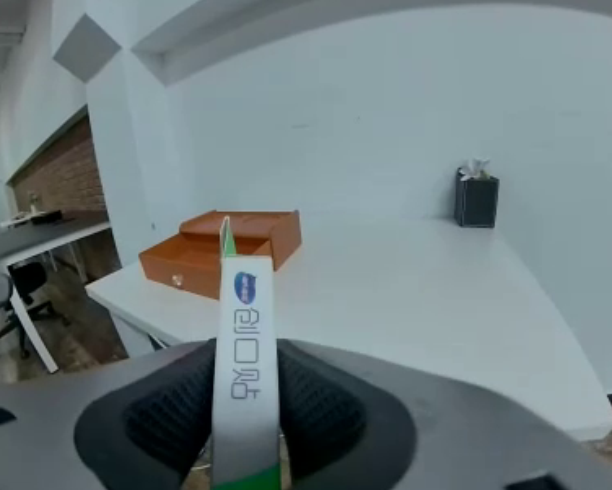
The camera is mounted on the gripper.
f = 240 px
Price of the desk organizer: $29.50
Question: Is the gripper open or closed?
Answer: The gripper is closed around a slim white and green box.

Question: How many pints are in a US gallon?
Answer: There are 8 pints in a US gallon.

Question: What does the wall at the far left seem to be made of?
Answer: Brown brick

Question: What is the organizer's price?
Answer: The desk organizer costs $29.50.

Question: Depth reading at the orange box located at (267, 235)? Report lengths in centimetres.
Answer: 51.5 cm.

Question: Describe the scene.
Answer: A gripper holds a slim white and green carton in front of a white table against a white wall. On the table are an orange-brown box with its drawer pulled out and a dark tissue box. At the left, another desk and a chair stand near a brick wall.

